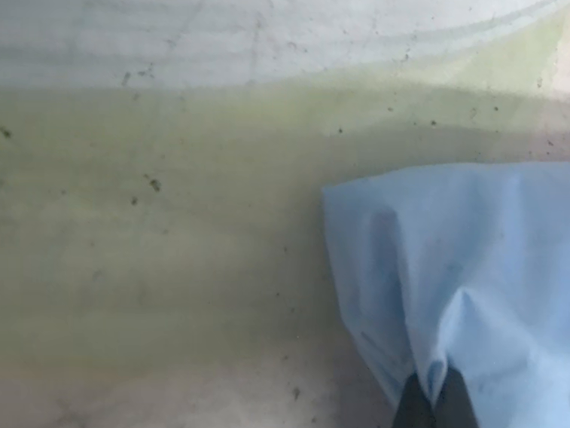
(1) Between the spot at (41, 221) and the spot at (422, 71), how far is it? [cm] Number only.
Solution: 8.2
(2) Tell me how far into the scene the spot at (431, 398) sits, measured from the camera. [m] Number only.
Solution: 0.088
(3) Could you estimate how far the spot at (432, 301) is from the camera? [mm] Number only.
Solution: 91
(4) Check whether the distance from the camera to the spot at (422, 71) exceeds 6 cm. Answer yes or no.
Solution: yes
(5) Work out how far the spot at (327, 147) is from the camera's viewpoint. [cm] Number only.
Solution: 11.7
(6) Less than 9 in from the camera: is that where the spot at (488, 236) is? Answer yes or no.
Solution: yes
